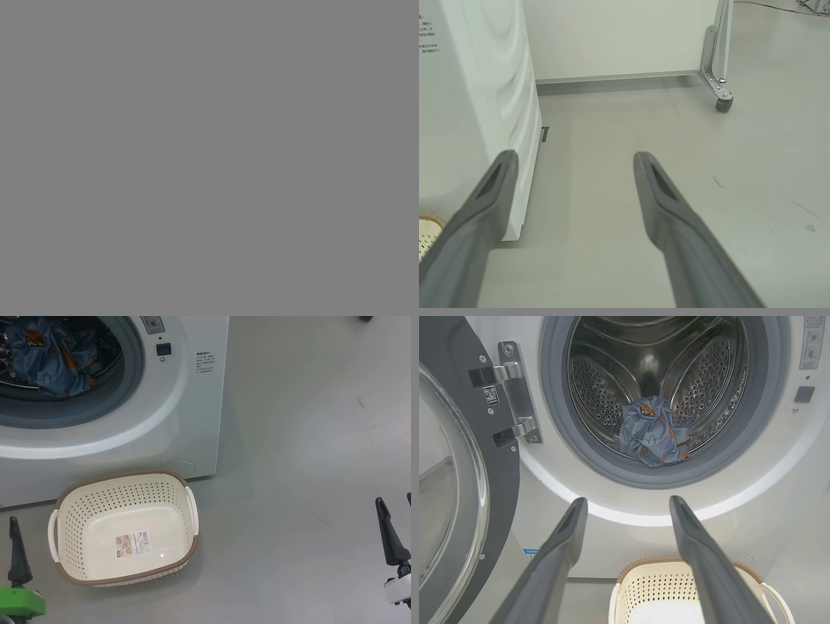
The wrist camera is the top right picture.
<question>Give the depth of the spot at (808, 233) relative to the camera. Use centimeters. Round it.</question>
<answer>68 centimeters</answer>
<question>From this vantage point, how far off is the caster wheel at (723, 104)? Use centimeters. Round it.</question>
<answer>101 centimeters</answer>
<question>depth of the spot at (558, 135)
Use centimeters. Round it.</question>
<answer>90 centimeters</answer>
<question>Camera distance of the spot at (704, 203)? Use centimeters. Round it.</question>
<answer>72 centimeters</answer>
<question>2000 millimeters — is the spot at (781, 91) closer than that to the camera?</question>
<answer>yes</answer>
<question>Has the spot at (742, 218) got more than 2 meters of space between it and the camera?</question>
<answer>no</answer>
